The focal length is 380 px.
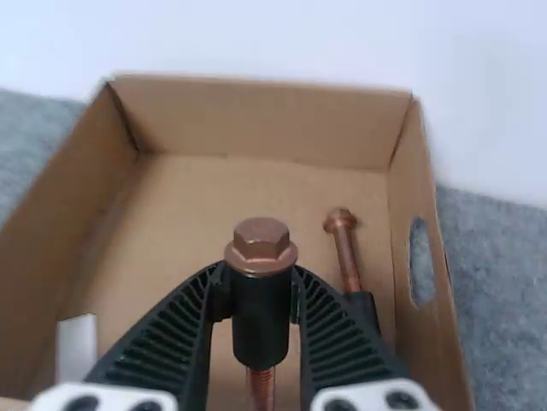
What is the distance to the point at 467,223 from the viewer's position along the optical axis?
9.90 inches

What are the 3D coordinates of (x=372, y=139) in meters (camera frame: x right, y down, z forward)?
(0.058, -0.043, 0.247)

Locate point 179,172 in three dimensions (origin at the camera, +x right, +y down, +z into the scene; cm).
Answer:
(-7.1, -2.3, 27.0)

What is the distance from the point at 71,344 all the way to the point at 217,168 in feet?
0.45

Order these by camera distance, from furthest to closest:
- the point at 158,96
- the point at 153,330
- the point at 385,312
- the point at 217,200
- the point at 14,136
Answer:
the point at 14,136 → the point at 217,200 → the point at 158,96 → the point at 385,312 → the point at 153,330

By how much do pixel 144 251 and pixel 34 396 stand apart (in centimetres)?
8.8

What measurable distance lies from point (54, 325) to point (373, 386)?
0.19 meters

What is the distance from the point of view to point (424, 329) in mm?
172

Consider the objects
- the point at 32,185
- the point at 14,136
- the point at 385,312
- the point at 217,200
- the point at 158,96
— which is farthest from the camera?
the point at 14,136

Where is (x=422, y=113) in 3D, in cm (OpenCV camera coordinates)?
(8.7, -5.7, 23.8)

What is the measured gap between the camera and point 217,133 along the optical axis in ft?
0.84

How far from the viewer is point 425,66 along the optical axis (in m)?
0.21

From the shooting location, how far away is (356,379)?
0.08 metres

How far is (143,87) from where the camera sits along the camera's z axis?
9.19 inches

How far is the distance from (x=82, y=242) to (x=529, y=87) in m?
0.27

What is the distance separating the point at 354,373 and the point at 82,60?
0.976ft

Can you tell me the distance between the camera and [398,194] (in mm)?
233

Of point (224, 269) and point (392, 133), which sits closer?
point (224, 269)

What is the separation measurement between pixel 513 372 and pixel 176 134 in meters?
0.24

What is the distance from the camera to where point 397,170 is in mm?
239

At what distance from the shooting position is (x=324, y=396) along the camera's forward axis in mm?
74

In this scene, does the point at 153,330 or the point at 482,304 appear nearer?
the point at 153,330

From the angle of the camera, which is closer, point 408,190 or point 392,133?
point 408,190
